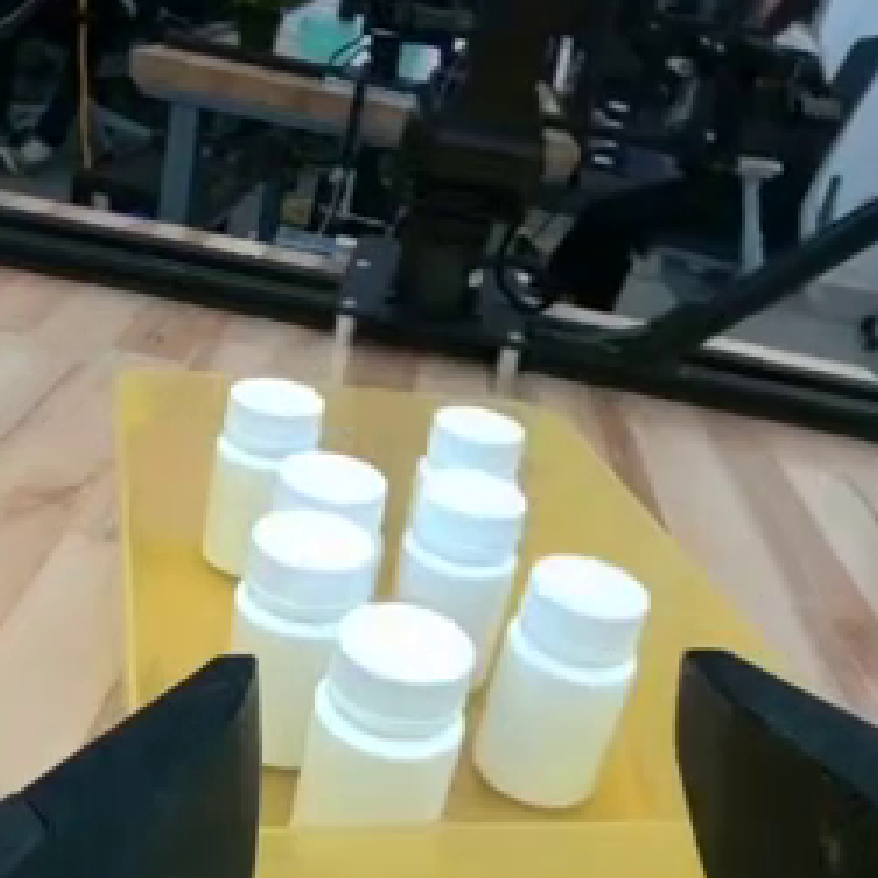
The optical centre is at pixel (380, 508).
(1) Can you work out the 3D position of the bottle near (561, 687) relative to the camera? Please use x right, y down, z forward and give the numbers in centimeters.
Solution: [5.3, 5.2, 33.0]
